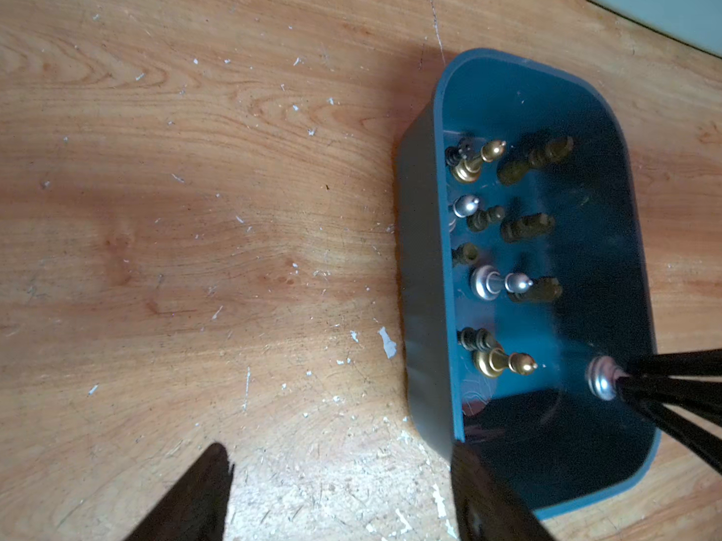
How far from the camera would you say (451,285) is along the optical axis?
0.170 meters

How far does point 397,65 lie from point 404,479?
27.8 centimetres

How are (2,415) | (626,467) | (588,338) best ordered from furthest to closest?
(588,338) → (626,467) → (2,415)

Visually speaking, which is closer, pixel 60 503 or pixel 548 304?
pixel 60 503

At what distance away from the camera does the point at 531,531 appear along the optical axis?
0.067 m

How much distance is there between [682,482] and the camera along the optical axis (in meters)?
0.337

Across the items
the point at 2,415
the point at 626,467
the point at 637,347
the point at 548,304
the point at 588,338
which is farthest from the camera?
the point at 548,304

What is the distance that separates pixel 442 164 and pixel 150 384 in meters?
0.187

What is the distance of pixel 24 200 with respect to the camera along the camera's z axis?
0.502ft

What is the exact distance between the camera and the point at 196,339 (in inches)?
7.02

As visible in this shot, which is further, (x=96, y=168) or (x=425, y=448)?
(x=425, y=448)

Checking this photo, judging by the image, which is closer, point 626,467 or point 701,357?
point 701,357

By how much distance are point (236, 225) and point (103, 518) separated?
153 mm

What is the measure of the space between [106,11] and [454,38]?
0.827 ft

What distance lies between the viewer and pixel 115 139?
0.173m

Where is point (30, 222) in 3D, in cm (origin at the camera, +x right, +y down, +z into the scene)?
(-16.5, -2.2, 15.3)

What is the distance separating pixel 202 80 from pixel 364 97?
11.0 centimetres

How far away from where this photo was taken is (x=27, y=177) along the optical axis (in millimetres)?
155

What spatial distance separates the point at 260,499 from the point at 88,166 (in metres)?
0.194

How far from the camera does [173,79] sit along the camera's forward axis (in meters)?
0.189

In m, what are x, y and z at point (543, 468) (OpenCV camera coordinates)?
(0.114, 0.117, 0.219)

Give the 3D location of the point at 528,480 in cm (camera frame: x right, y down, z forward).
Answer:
(9.7, 11.6, 20.4)

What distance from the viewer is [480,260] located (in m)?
0.267
